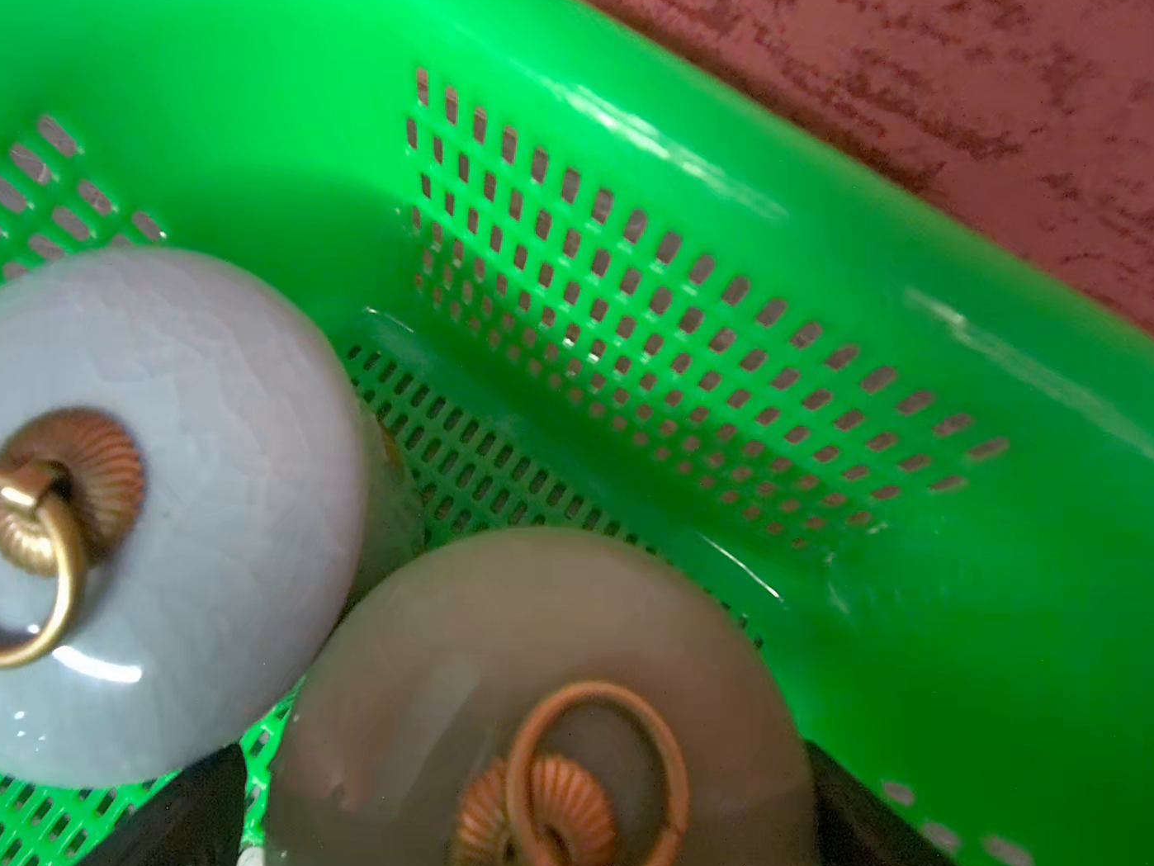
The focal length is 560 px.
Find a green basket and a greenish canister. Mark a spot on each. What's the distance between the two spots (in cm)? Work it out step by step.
Green basket: pixel (1089, 579), depth ≈ 9.6 cm
Greenish canister: pixel (540, 664), depth ≈ 7.6 cm
Offset across the image ≈ 9.7 cm
Depth offset = 9.6 - 7.6 = 2.0 cm
Distance = sqrt(offset across the image^2 + depth offset^2) = sqrt(9.7^2 + 2.0^2) = 9.9 cm
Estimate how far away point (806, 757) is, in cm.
8.2
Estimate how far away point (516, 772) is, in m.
0.066
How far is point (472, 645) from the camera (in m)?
0.078
